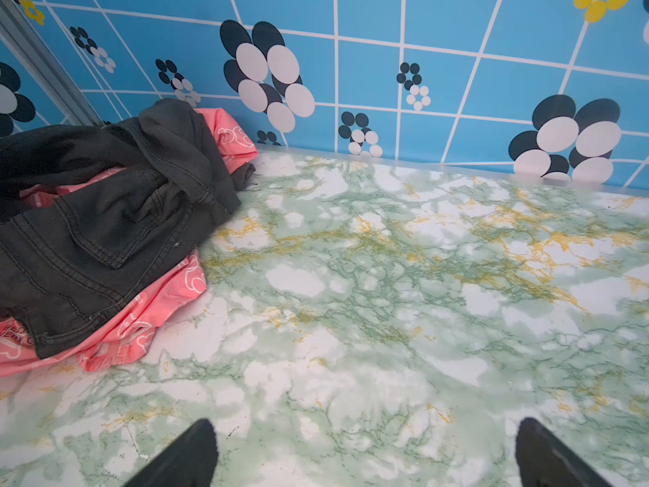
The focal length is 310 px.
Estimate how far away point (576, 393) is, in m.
0.323
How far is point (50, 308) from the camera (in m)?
0.326
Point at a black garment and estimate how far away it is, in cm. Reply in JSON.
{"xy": [60, 264], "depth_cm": 32.2}
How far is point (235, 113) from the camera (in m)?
0.600
